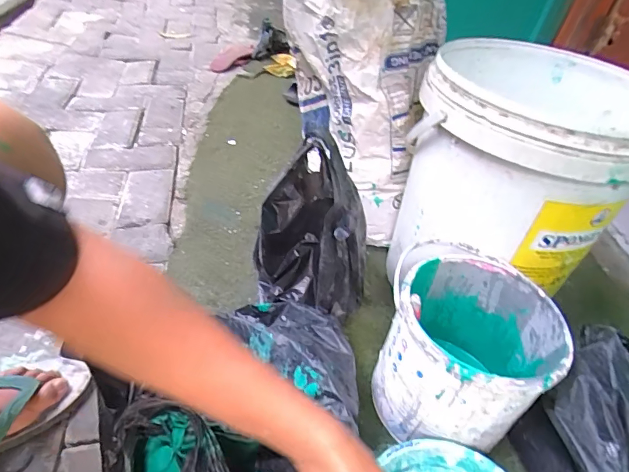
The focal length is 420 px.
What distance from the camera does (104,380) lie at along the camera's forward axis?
50.8 centimetres

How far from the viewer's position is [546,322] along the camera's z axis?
1.611 feet

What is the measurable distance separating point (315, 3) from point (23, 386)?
62.0cm

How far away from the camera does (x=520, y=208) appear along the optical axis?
48.8 centimetres

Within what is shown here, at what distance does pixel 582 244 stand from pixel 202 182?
29.19 inches

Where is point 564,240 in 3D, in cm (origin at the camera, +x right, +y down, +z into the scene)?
(31.0, 0.5, 52.0)

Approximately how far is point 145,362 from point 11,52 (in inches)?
63.94

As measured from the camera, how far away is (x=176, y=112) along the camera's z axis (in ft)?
4.026

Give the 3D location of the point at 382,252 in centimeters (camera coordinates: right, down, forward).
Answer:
(12.7, 3.1, 78.9)

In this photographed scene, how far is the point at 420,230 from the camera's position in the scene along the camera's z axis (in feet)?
2.027

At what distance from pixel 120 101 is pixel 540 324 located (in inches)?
49.55

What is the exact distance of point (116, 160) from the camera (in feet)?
3.275

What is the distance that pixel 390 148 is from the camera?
700 millimetres

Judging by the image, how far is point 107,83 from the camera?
1.363 metres

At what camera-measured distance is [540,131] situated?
43.3cm

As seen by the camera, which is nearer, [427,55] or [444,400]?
[444,400]

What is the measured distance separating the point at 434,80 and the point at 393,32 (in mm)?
130

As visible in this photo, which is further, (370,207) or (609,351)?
(370,207)

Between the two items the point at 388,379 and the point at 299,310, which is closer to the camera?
the point at 388,379

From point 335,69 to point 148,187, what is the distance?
51.9 centimetres

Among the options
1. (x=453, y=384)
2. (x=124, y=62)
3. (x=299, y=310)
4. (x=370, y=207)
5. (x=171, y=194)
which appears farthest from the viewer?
(x=124, y=62)

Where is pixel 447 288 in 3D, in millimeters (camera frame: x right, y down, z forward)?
(180, 71, 569)

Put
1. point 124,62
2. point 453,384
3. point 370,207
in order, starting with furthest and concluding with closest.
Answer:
point 124,62 > point 370,207 > point 453,384
